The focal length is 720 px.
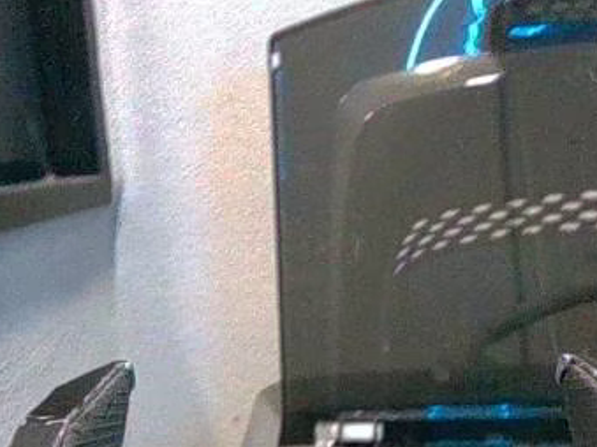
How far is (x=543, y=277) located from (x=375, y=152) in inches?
5.26

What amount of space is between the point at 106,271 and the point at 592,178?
39.0 cm

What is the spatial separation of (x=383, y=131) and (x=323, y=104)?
0.040 metres

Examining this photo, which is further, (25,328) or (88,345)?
(88,345)

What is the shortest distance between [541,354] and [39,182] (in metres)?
0.381

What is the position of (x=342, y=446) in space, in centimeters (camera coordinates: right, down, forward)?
(2.8, 14.1, 44.5)

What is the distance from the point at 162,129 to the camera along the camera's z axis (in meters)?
0.628

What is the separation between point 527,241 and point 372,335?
0.113m

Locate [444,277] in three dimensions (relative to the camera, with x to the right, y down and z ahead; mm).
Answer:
(93, 35, 463)

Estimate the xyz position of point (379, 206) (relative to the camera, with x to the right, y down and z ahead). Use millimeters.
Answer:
(50, -10, 455)

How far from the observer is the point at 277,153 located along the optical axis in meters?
0.455

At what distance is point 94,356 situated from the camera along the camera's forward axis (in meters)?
0.576

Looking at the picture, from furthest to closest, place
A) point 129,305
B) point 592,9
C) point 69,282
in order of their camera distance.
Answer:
point 129,305 > point 69,282 > point 592,9

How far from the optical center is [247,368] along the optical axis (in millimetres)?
662

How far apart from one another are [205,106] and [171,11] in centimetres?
8.3

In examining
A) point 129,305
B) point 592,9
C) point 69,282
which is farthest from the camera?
point 129,305

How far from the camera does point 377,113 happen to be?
1.471 ft

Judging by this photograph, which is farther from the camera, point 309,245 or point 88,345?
point 88,345

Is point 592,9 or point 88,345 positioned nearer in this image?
point 592,9

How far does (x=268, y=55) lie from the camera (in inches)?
17.72

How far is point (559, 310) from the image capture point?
46.8 centimetres

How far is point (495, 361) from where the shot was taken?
47.3 centimetres

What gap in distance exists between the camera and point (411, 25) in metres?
0.444
